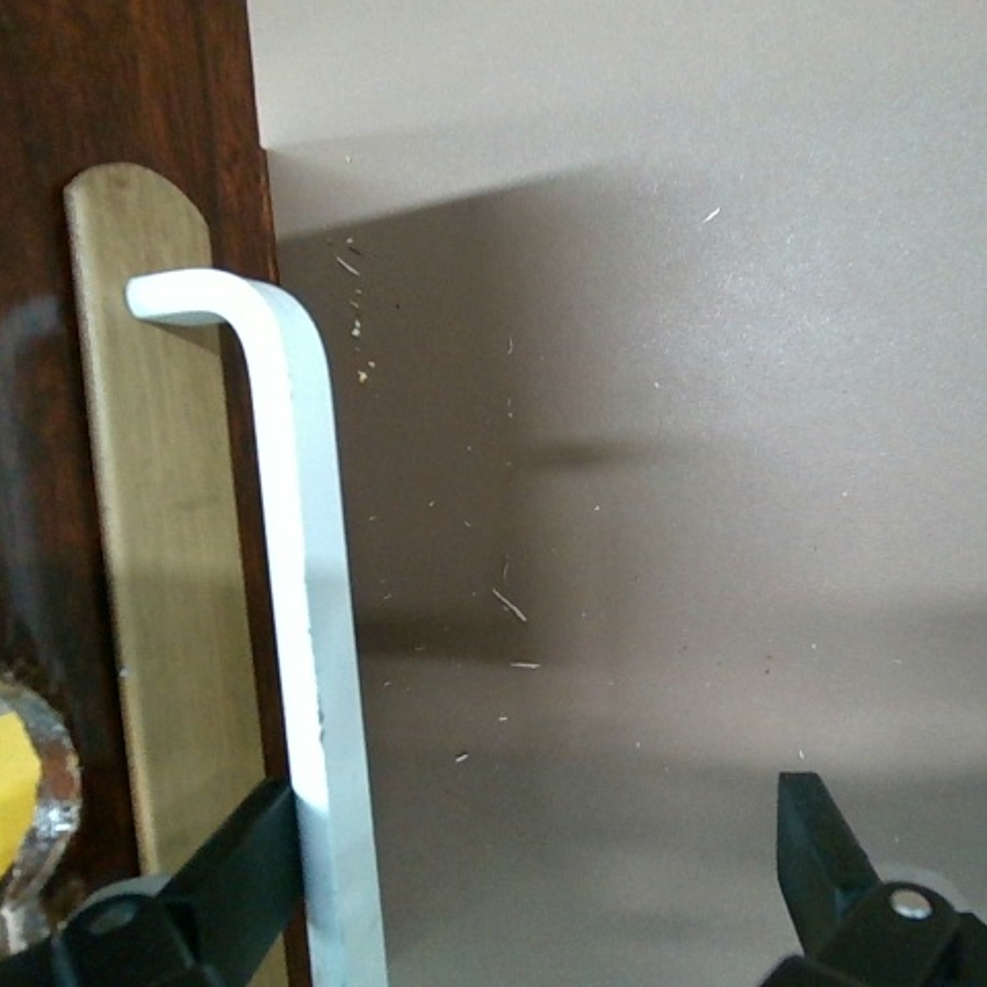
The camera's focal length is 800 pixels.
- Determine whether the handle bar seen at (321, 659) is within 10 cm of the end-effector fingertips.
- Yes
